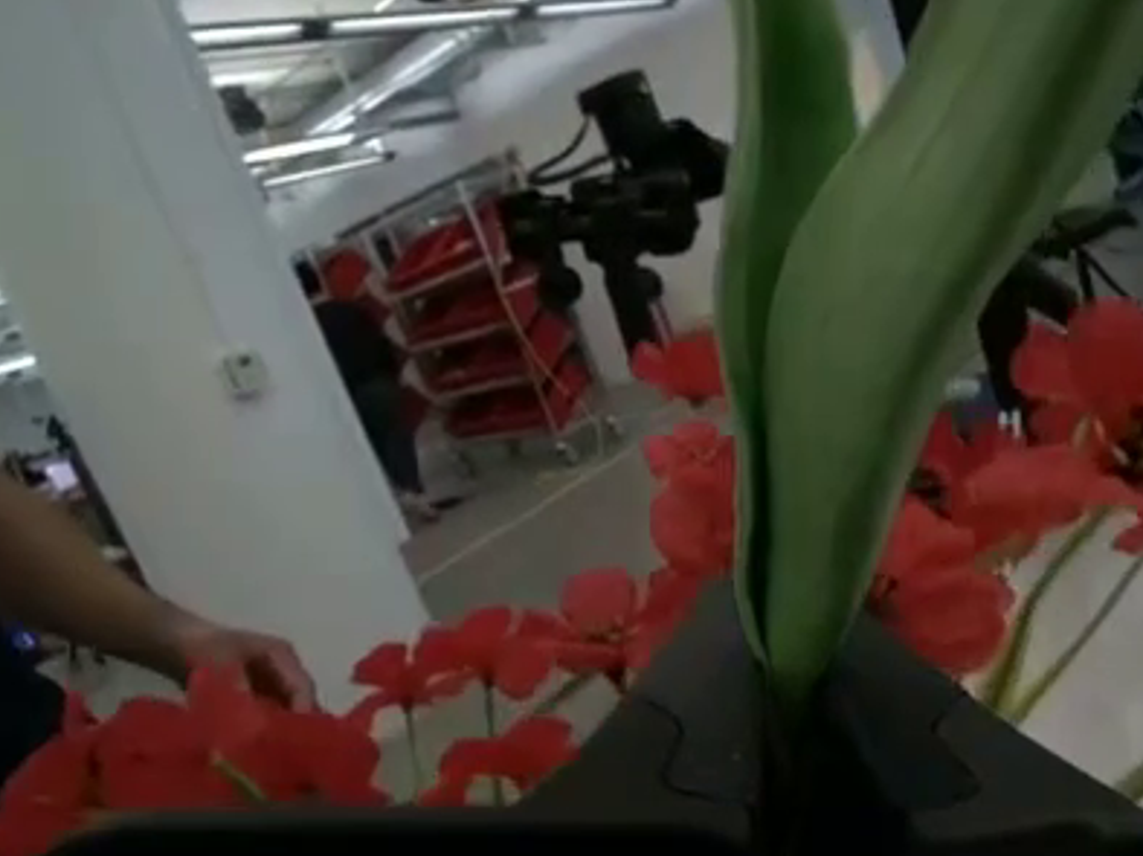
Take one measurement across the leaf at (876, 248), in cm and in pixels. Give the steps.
Actual size ≈ 1.6 cm
Edge pixels: (810, 213), (981, 304)
Size in pixels = √((981 − 810)² + (304 − 213)²) = 194 px
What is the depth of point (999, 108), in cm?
7.0
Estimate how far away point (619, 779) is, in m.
0.062
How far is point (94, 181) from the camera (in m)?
2.291
